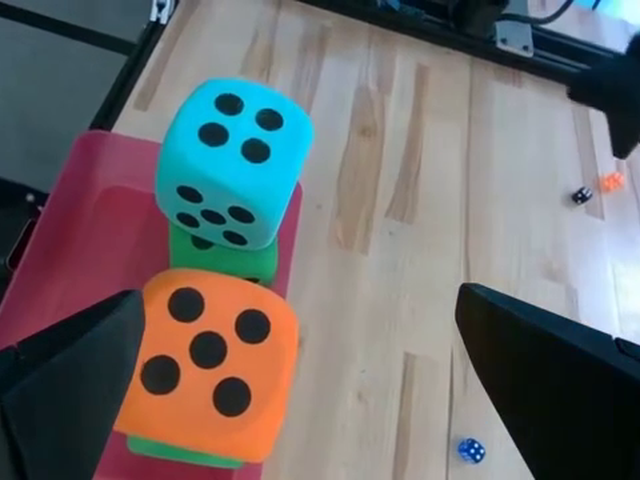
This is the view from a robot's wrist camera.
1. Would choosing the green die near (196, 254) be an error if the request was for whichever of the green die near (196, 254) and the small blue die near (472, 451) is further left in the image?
no
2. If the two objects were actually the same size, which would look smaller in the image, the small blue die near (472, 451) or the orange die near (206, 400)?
the small blue die
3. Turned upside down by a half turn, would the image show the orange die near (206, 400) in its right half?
yes
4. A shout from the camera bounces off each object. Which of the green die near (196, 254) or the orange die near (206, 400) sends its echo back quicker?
the orange die
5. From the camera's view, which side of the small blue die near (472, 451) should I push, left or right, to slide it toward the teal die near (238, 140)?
right
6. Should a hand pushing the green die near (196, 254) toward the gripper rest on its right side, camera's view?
no
